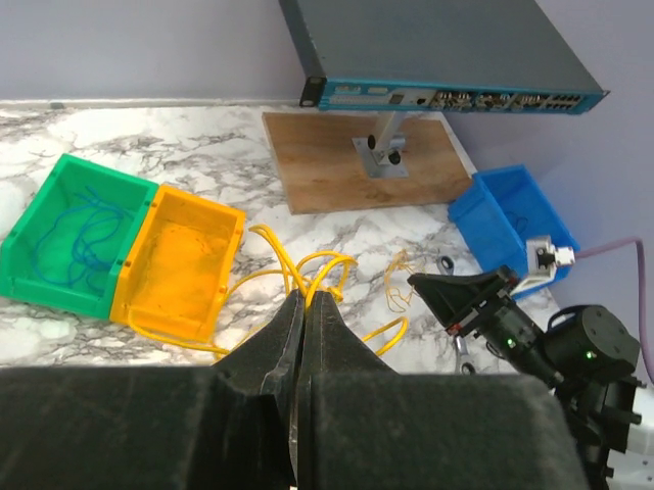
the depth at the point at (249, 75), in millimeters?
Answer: 732 mm
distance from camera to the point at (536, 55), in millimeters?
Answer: 574 mm
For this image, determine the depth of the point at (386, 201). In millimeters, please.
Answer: 764 mm
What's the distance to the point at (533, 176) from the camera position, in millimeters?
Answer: 847 mm
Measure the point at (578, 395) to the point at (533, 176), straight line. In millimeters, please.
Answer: 544 mm
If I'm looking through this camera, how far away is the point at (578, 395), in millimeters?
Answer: 436 mm
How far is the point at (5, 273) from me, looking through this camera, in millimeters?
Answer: 441 mm
